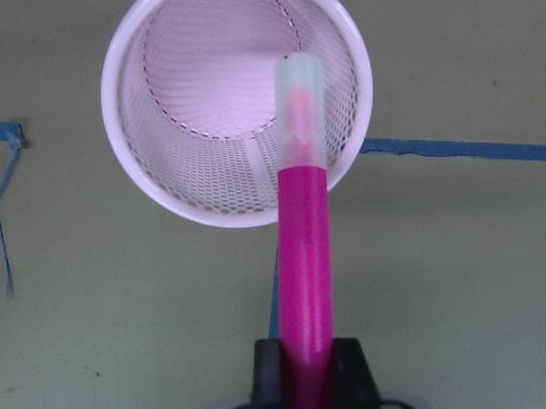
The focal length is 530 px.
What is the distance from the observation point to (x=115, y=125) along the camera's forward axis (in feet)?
0.559

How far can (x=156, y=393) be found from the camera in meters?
0.341

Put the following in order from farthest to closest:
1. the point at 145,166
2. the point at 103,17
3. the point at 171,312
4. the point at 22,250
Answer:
1. the point at 171,312
2. the point at 22,250
3. the point at 103,17
4. the point at 145,166

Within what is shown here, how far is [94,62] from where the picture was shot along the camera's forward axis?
0.253m

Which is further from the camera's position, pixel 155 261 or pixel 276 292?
pixel 276 292

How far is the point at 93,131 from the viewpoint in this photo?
0.266 m

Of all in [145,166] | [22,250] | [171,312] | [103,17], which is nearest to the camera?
[145,166]

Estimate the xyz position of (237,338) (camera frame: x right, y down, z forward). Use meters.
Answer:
(-0.022, 0.084, 0.333)

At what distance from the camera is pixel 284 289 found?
15.9 cm

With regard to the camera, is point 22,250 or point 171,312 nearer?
point 22,250

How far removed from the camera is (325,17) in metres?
0.174

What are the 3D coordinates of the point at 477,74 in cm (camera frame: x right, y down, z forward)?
(11.2, -7.2, 28.6)

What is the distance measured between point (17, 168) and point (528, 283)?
0.319m

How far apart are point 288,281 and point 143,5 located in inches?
3.72

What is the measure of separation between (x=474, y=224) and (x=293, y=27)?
16.7 centimetres

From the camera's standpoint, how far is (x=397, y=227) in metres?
0.319

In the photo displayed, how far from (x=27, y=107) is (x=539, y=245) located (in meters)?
0.313

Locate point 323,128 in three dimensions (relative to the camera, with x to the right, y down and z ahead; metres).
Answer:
(0.017, -0.025, 0.170)

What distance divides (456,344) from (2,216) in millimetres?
295

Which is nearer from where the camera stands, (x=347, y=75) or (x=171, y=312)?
(x=347, y=75)

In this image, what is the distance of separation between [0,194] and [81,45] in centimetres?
9.0

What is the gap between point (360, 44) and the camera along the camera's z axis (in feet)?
0.570

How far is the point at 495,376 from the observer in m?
0.382
